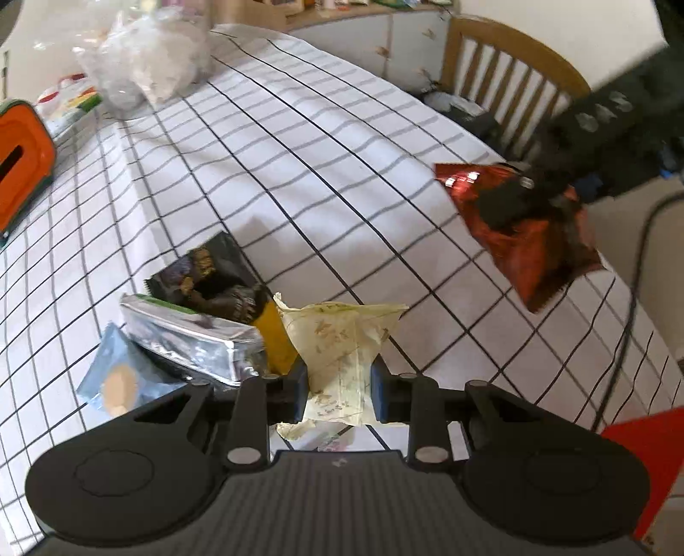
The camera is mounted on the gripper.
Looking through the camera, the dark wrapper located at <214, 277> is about 19.7 cm away.
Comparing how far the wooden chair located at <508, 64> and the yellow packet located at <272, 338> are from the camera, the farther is the wooden chair.
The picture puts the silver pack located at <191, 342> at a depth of 15.6 cm.
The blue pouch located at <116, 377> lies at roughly 15.8 cm from the camera.
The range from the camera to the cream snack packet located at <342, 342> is 14.1 cm.
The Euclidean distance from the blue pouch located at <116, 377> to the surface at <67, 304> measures 13.4 cm.
